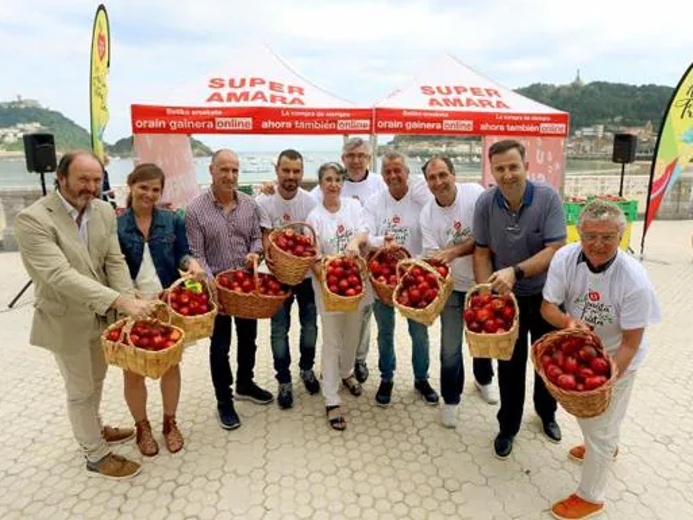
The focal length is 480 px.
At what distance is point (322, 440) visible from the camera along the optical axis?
134 inches

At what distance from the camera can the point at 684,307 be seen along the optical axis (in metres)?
6.08

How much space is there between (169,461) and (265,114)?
5059 mm

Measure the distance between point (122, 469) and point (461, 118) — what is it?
6.68 m

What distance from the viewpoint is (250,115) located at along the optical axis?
22.7 ft

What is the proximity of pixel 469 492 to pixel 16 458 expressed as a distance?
2.98 m

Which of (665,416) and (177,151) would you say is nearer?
(665,416)

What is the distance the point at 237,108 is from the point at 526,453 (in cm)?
582

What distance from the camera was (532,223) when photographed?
283 centimetres

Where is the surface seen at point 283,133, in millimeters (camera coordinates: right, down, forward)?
(-925, -1858, 7009)

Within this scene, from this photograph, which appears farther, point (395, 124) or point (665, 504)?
point (395, 124)

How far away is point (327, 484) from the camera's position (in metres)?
2.95

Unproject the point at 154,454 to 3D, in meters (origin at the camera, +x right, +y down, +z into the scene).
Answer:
(-1.29, 1.31, 3.25)

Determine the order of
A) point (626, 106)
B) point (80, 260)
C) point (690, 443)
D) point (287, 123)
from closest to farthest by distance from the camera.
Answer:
point (80, 260) → point (690, 443) → point (287, 123) → point (626, 106)

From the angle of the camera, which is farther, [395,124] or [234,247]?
[395,124]

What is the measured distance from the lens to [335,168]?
11.2 feet

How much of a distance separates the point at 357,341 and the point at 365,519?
138cm

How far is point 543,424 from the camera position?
11.2 ft

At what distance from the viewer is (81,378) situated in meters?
2.82

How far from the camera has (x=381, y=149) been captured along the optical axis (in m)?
9.00

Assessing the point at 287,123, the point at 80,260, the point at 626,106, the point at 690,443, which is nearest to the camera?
the point at 80,260

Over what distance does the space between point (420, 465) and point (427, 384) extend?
0.89 meters

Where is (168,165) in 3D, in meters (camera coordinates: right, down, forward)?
(-3.06, -1.63, 8.29)
